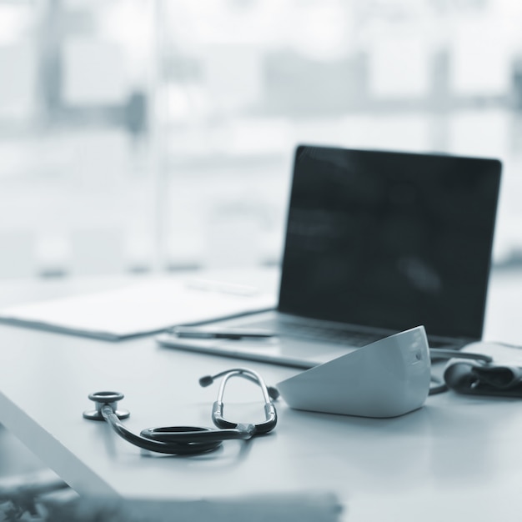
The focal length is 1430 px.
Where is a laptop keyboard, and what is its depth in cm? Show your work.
Location: (321, 333)
Edge pixels: (256, 324), (381, 338)
Span in pixels = sqrt((381 - 256)**2 + (338 - 324)**2) = 126 px
Physical span ~ 13.4 cm
Depth = focal length * physical span / span in pixels = 1430 * 13.4 / 126 = 152.1 cm
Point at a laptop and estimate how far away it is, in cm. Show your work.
Location: (375, 255)
Edge pixels: (165, 345), (500, 173)
Span in pixels = sqrt((500 - 165)**2 + (345 - 173)**2) = 377 px
Physical span ~ 40.8 cm
Depth = focal length * physical span / span in pixels = 1430 * 40.8 / 377 = 154.8 cm
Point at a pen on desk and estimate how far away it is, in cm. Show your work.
Location: (221, 333)
Edge pixels: (172, 332), (274, 334)
Span in pixels = sqrt((274 - 172)**2 + (334 - 332)**2) = 102 px
Physical span ~ 10.7 cm
Depth = focal length * physical span / span in pixels = 1430 * 10.7 / 102 = 150.0 cm
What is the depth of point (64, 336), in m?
1.549
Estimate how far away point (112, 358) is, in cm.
144.5
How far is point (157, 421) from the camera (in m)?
1.241
